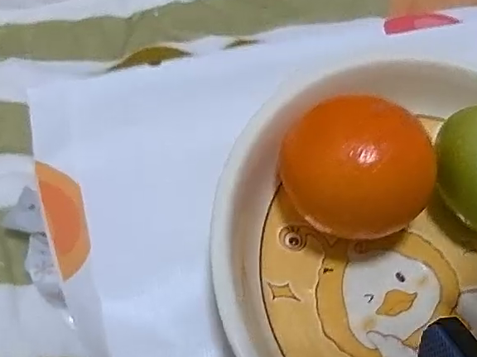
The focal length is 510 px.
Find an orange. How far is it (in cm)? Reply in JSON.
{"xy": [358, 157], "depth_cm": 16.9}
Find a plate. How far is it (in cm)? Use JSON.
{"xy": [322, 317], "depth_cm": 18.4}
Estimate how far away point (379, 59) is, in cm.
22.2
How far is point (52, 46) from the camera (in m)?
0.547
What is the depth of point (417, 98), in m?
0.230
